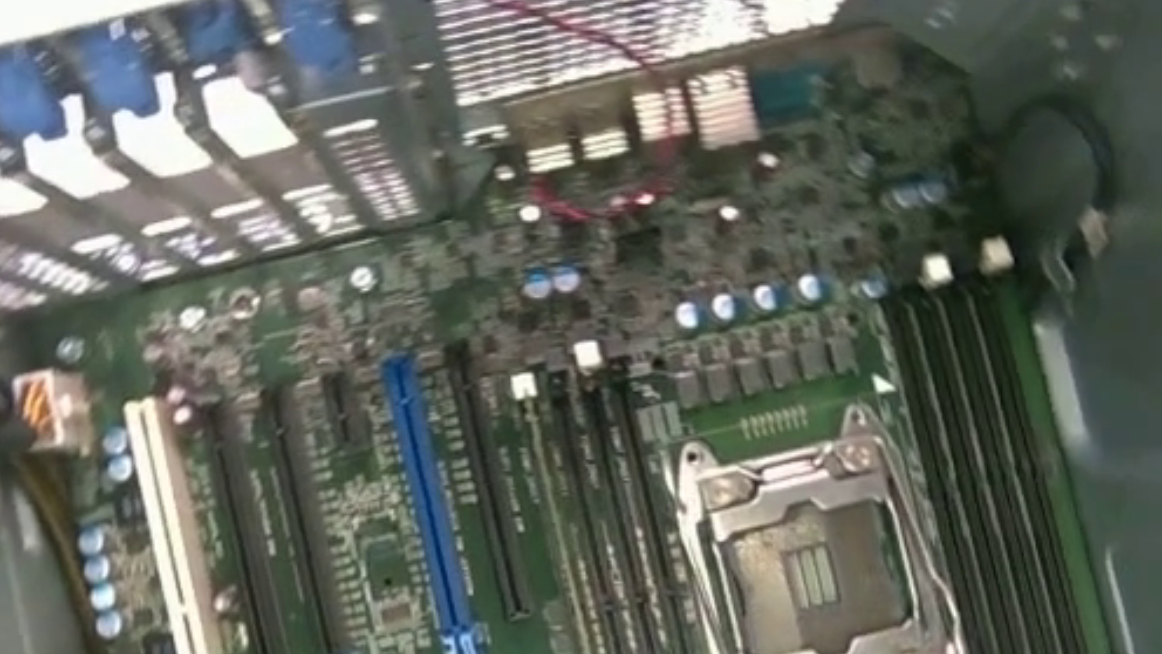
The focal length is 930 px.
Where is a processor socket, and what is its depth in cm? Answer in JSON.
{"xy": [825, 603], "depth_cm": 29.8}
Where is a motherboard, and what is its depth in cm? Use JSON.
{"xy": [659, 446], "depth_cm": 30.3}
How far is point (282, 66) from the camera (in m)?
0.196
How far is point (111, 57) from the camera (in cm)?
18.4
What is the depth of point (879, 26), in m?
0.279
